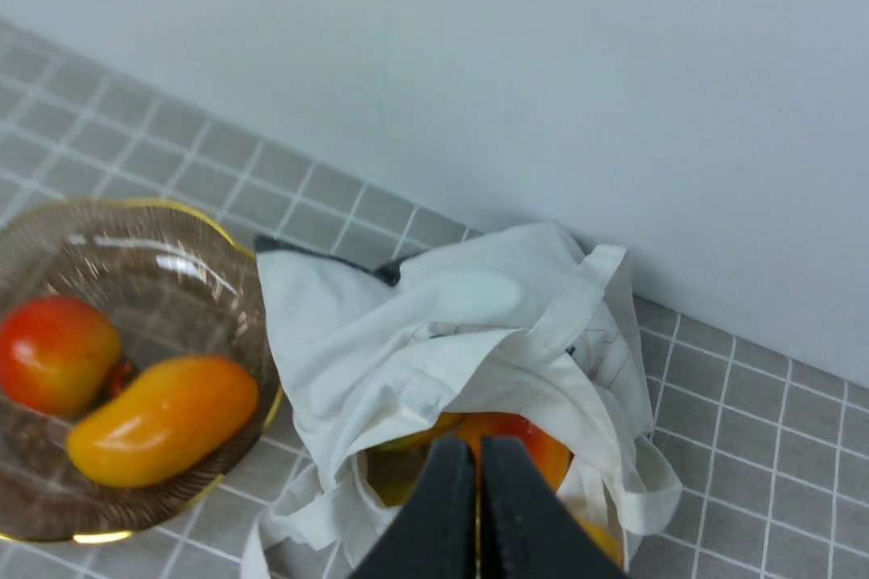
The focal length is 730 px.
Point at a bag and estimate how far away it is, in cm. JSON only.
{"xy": [492, 334], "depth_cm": 40.4}
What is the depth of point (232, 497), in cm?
49.3
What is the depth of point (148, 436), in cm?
43.5
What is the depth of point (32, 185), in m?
0.566
